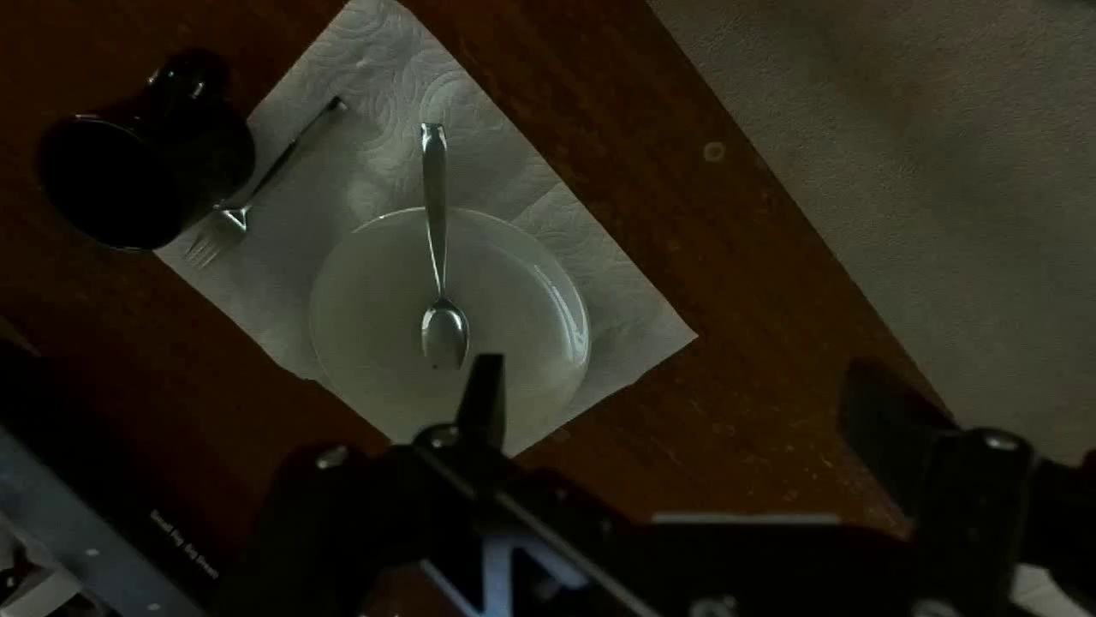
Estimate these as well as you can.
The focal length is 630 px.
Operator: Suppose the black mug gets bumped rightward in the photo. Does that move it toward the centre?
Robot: yes
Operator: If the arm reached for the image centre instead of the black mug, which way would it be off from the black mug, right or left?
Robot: right
